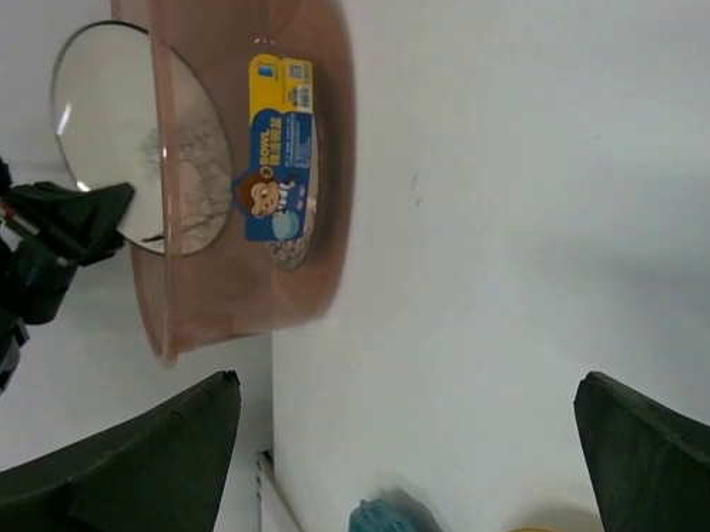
### How far is the translucent pink plastic bin at pixel x=215, y=7 laterally from where the fingertips are? [inches] Reply in plain English.
5.5 in to the left.

### would 6 in of forward travel leave the gripper short of the translucent pink plastic bin at pixel x=215, y=7
yes

